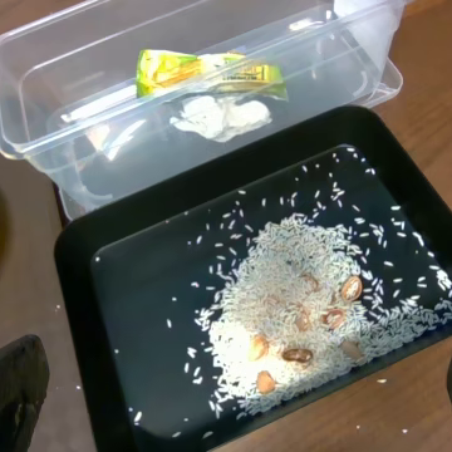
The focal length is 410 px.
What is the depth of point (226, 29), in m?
0.396
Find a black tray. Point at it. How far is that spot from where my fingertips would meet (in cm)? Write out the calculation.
Where the fingertips would meet: at (241, 374), depth ≈ 9.5 cm
Black tray: at (122, 286), depth ≈ 32.0 cm
Forward = object depth - fingertip depth = 32.0 - 9.5 = 22.5 cm
Right of the fingertips ≈ -9.4 cm
Down from the fingertips ≈ 1.4 cm
Distance = sqrt(forward^2 + right^2 + down^2) = sqrt(22.5^2 + (-9.4)^2 + 1.4^2) = 24.4 cm
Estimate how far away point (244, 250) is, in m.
0.319
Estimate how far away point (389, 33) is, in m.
0.320
